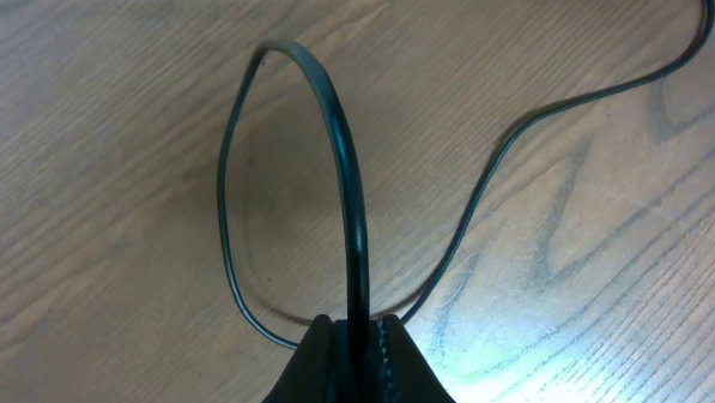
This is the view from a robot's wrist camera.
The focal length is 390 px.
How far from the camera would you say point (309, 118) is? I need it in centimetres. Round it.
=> about 30 cm
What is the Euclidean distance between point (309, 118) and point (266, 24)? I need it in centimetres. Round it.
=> about 9 cm
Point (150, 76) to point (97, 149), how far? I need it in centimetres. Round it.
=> about 7 cm
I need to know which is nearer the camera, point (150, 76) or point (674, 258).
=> point (674, 258)
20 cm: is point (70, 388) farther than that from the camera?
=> yes
